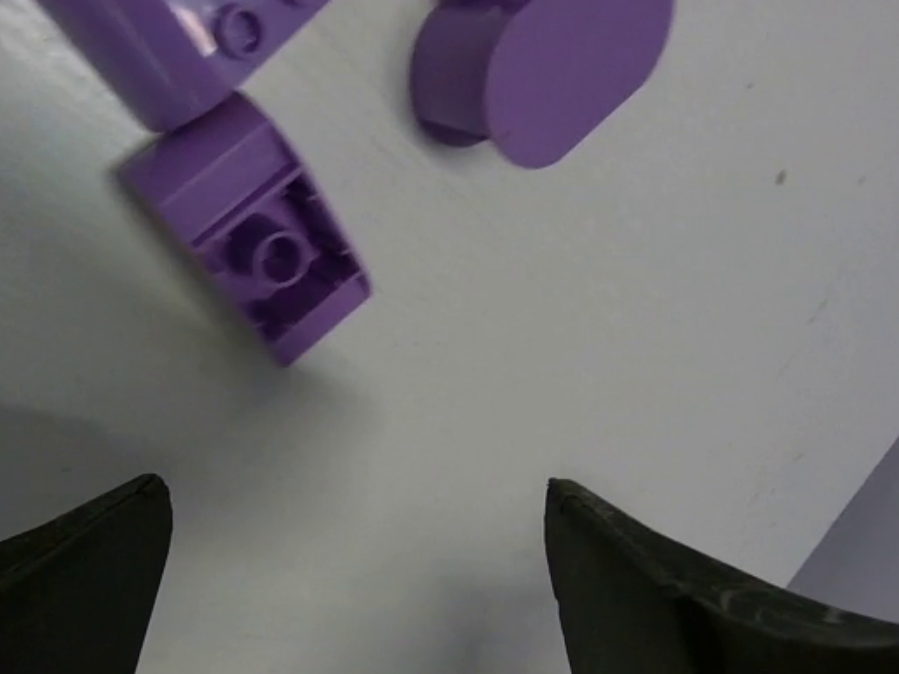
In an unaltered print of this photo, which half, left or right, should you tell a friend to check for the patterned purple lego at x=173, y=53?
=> left
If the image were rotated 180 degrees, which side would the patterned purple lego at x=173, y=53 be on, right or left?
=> right
